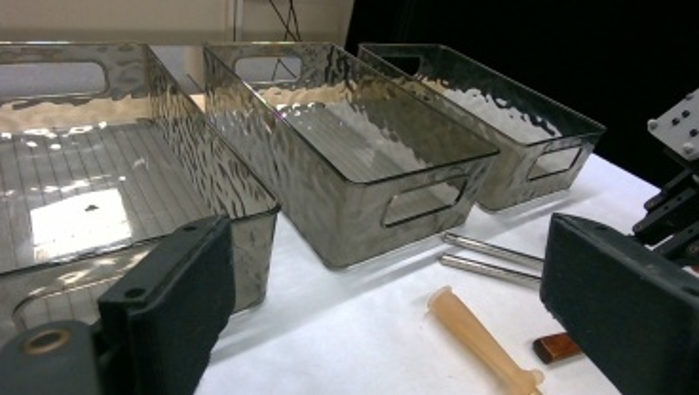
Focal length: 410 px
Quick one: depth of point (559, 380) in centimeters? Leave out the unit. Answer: 25.2
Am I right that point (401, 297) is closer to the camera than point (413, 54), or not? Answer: Yep.
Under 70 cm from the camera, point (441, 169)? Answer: Yep.
